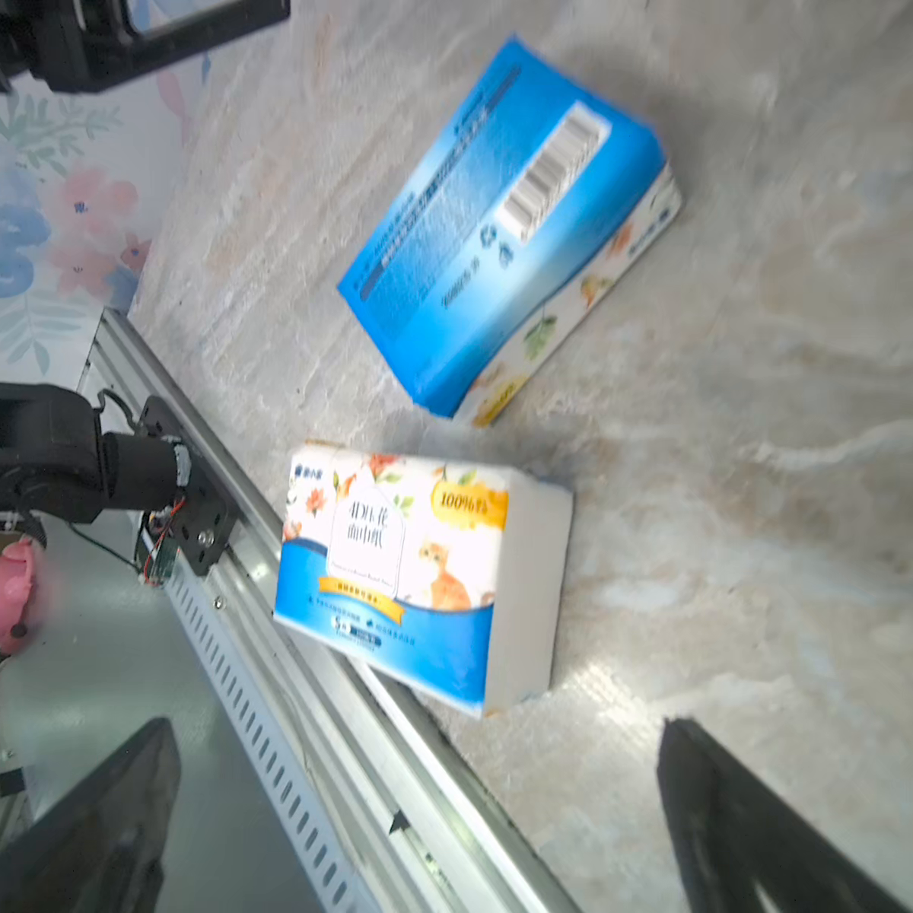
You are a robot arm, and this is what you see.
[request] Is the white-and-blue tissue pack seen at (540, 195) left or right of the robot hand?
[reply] Confirmed: right.
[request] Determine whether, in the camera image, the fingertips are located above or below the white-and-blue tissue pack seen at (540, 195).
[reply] In the camera image, the fingertips are below the white-and-blue tissue pack seen at (540, 195).
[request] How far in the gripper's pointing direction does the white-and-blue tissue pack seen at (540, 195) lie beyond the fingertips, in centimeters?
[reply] Around 17.5 cm forward.
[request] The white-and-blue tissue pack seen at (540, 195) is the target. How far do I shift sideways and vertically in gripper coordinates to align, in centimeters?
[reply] Shift 4.4 cm right and 8.4 cm up.
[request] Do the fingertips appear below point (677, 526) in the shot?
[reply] Yes.
